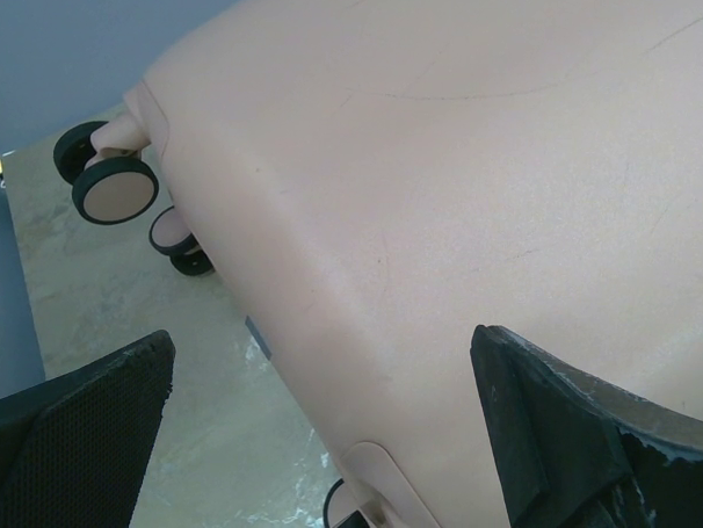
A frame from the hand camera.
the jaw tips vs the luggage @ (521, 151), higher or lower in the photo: lower
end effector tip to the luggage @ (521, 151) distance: 0.153m
